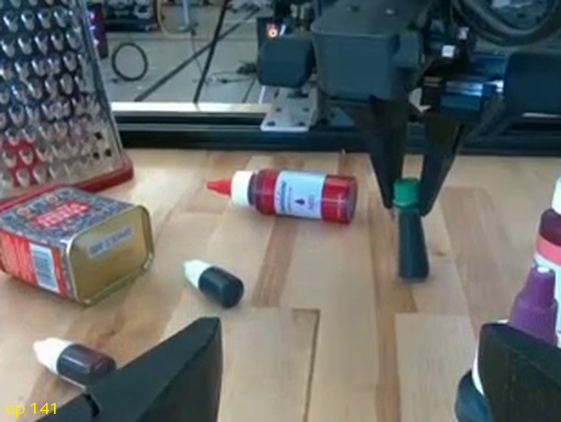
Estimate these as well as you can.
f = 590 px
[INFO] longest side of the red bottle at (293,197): 0.123 metres.
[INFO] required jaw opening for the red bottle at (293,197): 0.035 metres.
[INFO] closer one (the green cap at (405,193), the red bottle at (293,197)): The green cap.
